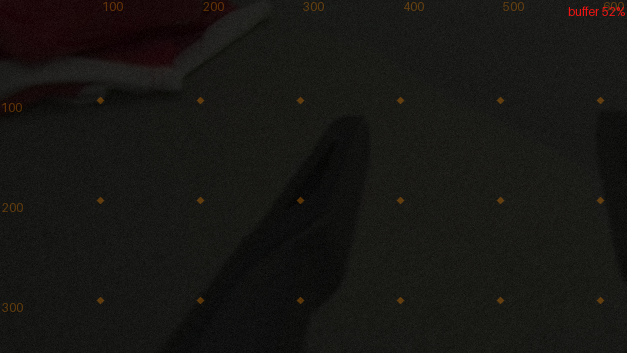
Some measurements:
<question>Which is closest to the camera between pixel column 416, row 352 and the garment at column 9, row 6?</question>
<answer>pixel column 416, row 352</answer>
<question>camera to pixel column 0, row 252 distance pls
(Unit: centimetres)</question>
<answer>29.1</answer>
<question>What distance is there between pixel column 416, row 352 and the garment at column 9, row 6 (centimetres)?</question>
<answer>29.3</answer>
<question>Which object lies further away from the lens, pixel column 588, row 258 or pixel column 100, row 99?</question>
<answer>pixel column 100, row 99</answer>
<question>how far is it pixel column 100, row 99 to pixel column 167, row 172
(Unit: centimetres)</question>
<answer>8.2</answer>
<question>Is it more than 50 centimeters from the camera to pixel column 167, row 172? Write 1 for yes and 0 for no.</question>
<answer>0</answer>
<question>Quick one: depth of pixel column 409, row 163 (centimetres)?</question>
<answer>35.2</answer>
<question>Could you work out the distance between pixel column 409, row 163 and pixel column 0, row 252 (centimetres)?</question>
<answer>20.1</answer>
